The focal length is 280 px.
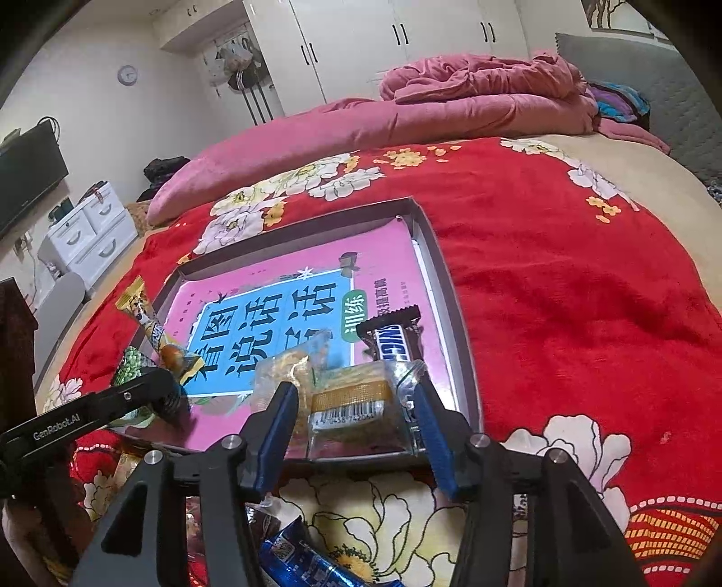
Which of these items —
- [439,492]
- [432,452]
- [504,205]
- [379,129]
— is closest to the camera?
[432,452]

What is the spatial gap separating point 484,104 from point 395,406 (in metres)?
0.69

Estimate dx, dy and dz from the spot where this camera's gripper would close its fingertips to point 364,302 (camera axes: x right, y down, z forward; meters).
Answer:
(0.004, -0.047, 0.081)

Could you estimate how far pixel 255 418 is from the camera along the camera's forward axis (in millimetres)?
88

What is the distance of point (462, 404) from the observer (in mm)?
130

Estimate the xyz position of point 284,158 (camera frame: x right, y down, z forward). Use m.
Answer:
(-0.159, -0.341, 0.518)

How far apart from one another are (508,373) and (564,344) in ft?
0.17

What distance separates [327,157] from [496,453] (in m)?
0.54

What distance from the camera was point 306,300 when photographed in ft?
0.75

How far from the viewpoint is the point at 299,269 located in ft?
0.86

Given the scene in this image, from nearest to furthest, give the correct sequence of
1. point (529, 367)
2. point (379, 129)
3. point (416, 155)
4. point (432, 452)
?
point (432, 452) → point (529, 367) → point (416, 155) → point (379, 129)

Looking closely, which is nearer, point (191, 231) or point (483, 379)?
point (483, 379)

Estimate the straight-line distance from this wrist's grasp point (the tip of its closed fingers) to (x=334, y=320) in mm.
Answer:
85

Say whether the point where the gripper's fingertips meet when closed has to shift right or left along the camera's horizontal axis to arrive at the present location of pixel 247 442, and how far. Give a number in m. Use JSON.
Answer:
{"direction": "left", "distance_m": 0.036}

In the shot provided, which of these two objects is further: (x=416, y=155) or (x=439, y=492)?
(x=416, y=155)

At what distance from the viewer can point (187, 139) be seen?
194.3 cm

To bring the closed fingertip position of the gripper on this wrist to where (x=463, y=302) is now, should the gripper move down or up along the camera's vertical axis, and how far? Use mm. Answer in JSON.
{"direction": "up", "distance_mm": 46}

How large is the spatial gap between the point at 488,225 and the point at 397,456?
208 mm

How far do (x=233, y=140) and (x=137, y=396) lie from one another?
0.73 metres

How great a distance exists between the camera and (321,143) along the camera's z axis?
51.1 cm

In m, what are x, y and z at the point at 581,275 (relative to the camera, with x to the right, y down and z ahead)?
(0.164, -0.030, 0.153)

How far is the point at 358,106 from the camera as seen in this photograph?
22.25 inches

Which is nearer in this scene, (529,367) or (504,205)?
(529,367)

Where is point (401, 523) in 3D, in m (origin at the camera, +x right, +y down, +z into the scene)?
(0.021, 0.099, 0.104)

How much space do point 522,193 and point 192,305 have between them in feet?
1.28

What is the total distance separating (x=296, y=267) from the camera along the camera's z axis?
0.872 feet

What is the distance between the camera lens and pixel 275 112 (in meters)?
2.43
